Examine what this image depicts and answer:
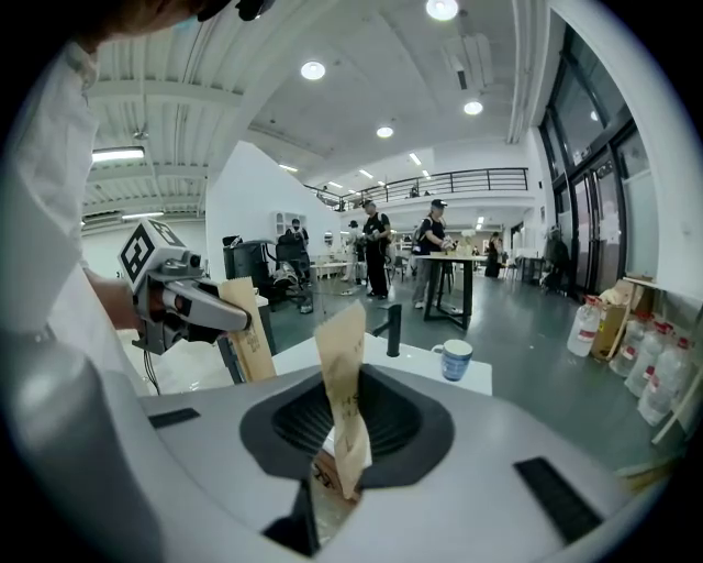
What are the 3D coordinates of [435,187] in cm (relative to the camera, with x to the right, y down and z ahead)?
(305.8, -369.2, 537.3)

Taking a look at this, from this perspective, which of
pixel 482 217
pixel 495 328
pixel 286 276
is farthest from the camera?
pixel 482 217

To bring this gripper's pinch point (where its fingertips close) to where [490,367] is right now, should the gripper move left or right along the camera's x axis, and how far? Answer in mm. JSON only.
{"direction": "right", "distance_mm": 409}

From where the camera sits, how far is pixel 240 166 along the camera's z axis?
8.729 ft

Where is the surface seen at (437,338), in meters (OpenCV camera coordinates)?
(0.789, 0.506, 1.439)

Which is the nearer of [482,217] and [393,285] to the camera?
[393,285]

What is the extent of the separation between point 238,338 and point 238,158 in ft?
14.364

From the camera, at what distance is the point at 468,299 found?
1.493m

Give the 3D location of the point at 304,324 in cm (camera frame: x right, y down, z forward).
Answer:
(-58.7, 47.1, 187.3)

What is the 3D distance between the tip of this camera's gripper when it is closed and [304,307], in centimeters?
227.0

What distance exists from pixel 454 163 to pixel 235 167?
21.406ft

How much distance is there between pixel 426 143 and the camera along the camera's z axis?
4.788 meters

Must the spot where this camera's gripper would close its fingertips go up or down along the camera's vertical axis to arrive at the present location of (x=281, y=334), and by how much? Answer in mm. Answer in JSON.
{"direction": "down", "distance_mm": 477}

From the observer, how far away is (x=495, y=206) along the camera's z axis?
399.1 centimetres

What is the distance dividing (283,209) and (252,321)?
4.434 metres

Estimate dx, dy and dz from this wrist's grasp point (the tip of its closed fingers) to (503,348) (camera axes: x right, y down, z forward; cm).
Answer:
(132.8, 50.6, 101.4)

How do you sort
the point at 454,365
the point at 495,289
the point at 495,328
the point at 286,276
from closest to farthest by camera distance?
the point at 454,365, the point at 495,328, the point at 286,276, the point at 495,289

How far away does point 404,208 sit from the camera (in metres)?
5.706

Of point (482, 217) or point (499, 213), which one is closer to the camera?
point (499, 213)

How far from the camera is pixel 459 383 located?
0.355 meters

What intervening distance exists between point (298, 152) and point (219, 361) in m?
8.319

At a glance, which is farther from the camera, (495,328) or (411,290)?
(411,290)

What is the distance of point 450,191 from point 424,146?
219.6cm

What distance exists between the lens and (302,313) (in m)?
2.222

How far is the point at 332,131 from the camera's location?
16.090 ft

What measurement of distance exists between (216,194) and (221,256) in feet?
3.726

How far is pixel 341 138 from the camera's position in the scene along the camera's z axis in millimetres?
5271
